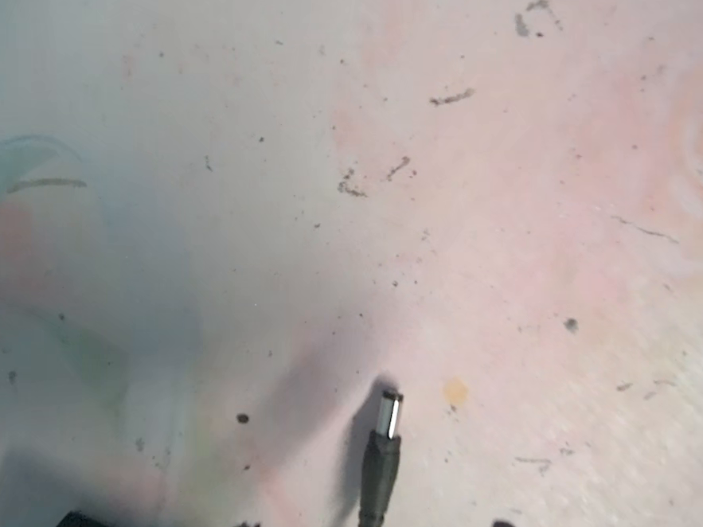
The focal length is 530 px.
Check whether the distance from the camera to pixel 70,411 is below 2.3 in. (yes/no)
no

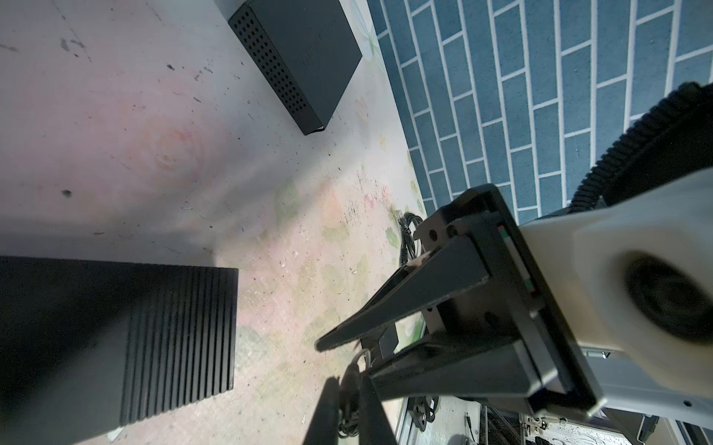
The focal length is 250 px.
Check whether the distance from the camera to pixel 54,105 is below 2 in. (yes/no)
no

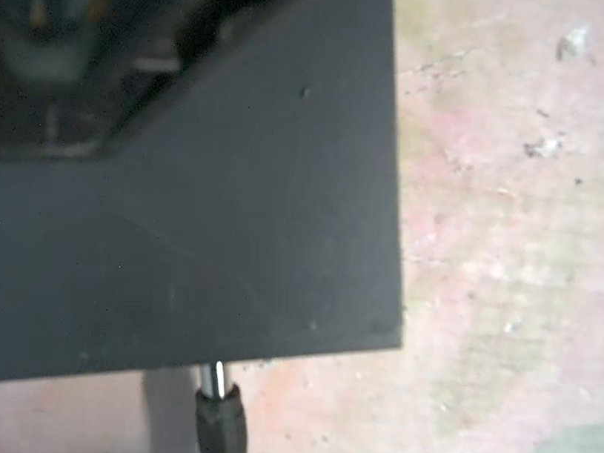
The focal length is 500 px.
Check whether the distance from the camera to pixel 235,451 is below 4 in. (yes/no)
yes

